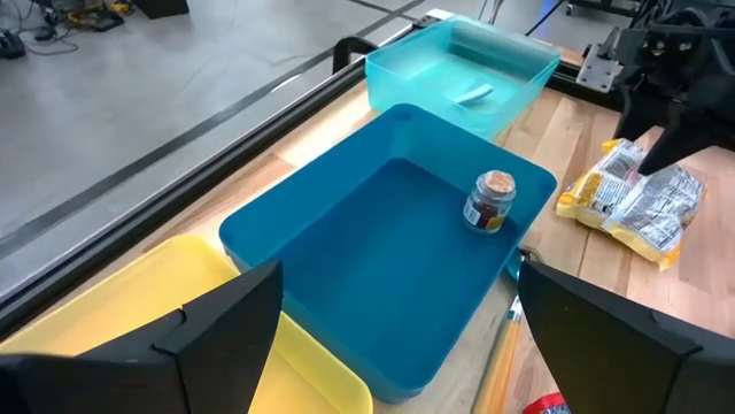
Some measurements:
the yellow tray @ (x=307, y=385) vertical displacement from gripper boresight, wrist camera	15.6cm down
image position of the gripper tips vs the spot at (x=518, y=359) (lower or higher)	higher
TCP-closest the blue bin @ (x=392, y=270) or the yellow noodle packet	the blue bin
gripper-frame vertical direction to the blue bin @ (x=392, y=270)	down
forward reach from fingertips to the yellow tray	11.3cm
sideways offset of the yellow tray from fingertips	5.7cm left
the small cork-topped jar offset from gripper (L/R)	10.1cm right
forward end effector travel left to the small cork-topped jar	23.3cm
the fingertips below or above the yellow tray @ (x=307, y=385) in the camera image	above
